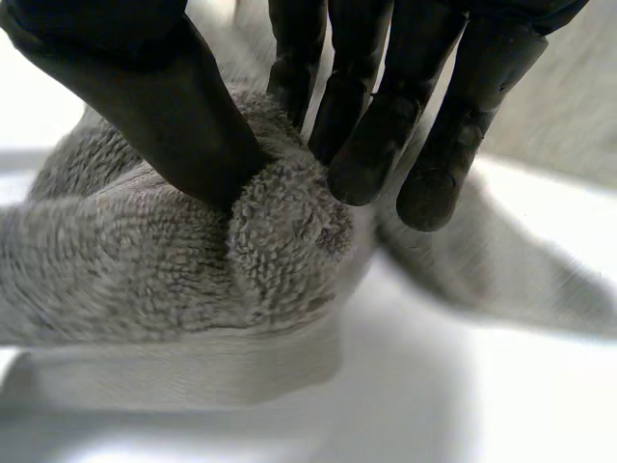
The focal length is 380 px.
Q: Camera-to-pixel (x=514, y=175) range?
1: 42.4 in
2: 22.5 in
A: 2: 22.5 in
Q: Distance of pixel (x=591, y=44) relative to pixel (x=593, y=52)?
A: 0.4 in
Q: Camera distance of pixel (x=593, y=52)?
1: 6.7 in
2: 14.1 in
3: 9.7 in
4: 20.5 in
A: 4: 20.5 in
Q: At what distance from the camera does pixel (x=578, y=176) appear?
1: 4.9 in
2: 10.4 in
3: 22.3 in
4: 2.3 in
A: 3: 22.3 in
Q: Pixel (x=578, y=176) to pixel (x=600, y=195), how far?
1: 0.8 in
2: 1.8 in
3: 1.2 in
A: 2: 1.8 in
Q: Give me the range from the camera to pixel (x=591, y=44).
1: 20.5 in
2: 40.9 in
3: 10.2 in
4: 5.1 in
A: 1: 20.5 in
